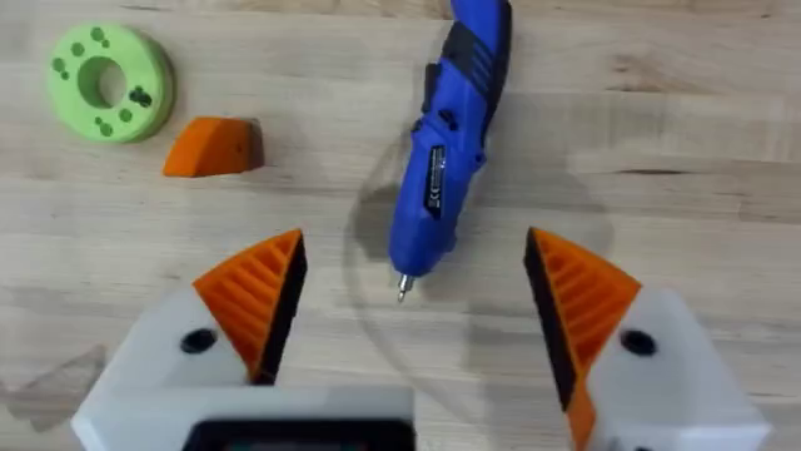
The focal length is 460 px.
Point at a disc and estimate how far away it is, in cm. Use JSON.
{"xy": [110, 82], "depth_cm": 35.7}
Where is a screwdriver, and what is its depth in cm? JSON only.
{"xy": [444, 150], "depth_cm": 31.0}
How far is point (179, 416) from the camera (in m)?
0.096
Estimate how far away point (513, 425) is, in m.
0.380
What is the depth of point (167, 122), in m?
0.360
